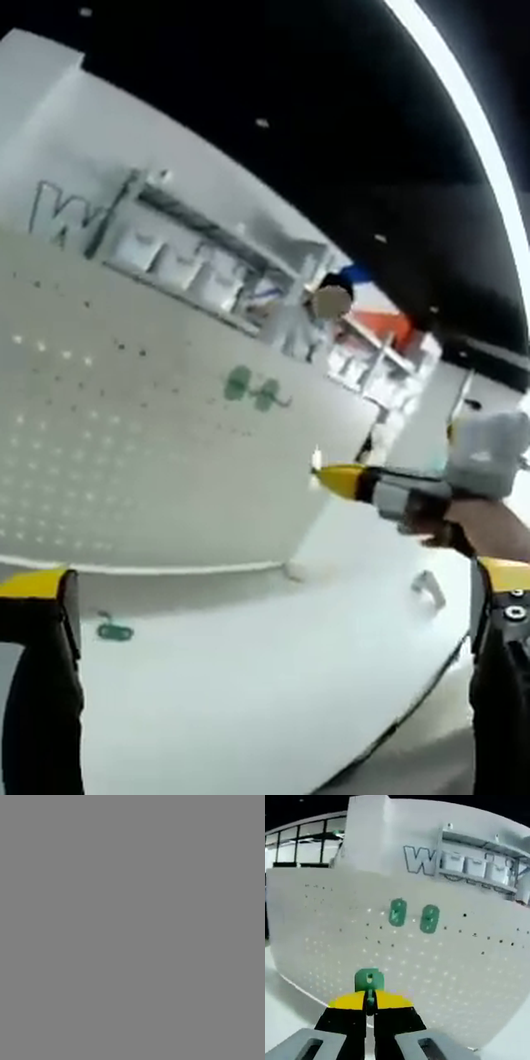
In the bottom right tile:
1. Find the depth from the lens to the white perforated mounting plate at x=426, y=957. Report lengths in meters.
0.262
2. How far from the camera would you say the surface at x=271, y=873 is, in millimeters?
308
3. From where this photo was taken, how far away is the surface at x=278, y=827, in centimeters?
322.7
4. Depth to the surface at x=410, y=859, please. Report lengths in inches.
99.8
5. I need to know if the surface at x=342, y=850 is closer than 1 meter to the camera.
no
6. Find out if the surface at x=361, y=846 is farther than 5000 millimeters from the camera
no
